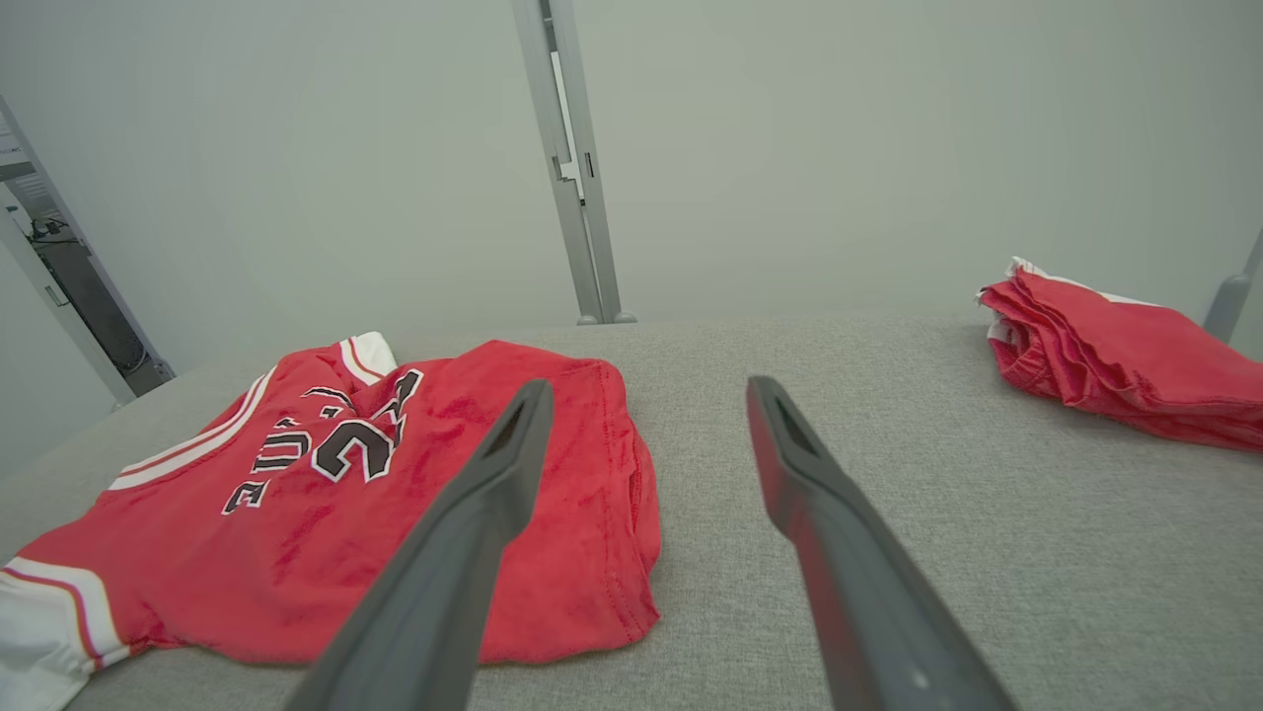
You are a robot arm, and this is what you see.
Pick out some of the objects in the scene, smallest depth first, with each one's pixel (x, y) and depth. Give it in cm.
red jersey: [254, 537]; 24.8 cm
folded red cloth: [1148, 367]; 25.9 cm

